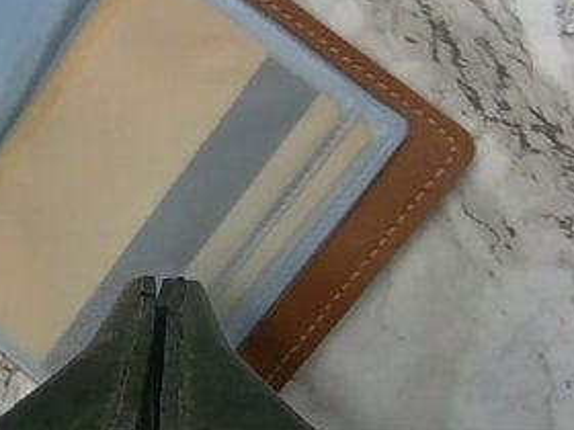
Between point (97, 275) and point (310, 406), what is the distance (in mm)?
55

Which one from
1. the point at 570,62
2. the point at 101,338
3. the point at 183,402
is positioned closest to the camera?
the point at 183,402

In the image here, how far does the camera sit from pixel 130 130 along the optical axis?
167 mm

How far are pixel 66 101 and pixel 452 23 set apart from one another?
82mm

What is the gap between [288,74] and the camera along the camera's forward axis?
0.528 feet

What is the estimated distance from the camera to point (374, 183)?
16.3cm

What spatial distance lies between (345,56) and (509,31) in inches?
1.26

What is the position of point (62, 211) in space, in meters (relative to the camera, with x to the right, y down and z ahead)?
(-0.049, -0.001, 0.172)

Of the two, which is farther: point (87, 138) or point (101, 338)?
point (87, 138)

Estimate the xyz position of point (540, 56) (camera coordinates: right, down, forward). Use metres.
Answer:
(0.049, -0.031, 0.161)

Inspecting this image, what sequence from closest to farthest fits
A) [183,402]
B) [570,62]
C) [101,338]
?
[183,402], [101,338], [570,62]

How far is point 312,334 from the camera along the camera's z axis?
17.1 cm

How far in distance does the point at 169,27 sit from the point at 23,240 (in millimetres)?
57

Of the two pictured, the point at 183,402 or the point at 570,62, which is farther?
the point at 570,62

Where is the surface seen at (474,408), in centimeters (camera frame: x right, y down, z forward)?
(3.9, 4.1, 17.4)

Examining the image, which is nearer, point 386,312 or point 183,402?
point 183,402

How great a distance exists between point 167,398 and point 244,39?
9.2 cm

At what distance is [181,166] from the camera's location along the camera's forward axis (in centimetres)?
16.6

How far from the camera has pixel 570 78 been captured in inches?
6.34

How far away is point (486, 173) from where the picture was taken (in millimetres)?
166

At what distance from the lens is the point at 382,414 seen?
0.178 metres

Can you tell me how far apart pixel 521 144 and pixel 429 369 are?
5.1 centimetres

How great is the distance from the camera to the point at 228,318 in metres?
0.172
